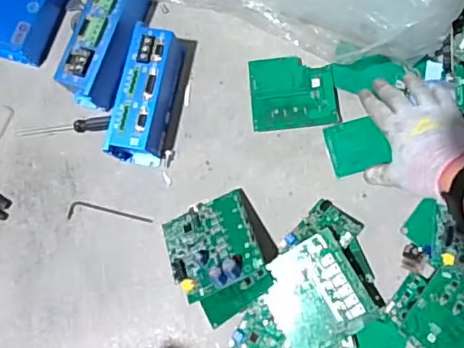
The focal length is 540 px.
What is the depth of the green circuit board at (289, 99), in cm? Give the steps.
Edges: (250, 94), (337, 94)
Actual size ≈ 11.1 cm
Size in pixels = 337 − 250 = 87 px
Distance from the camera = focal length × actual size ÷ size in pixels = 540 × 11.1 ÷ 87 = 68.9 cm
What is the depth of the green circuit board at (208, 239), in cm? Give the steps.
Edges: (167, 254), (255, 215)
Actual size ≈ 11.0 cm
Size in pixels = √((255 − 167)² + (254 − 215)²) = 96 px
Distance from the camera = focal length × actual size ÷ size in pixels = 540 × 11.0 ÷ 96 = 61.9 cm
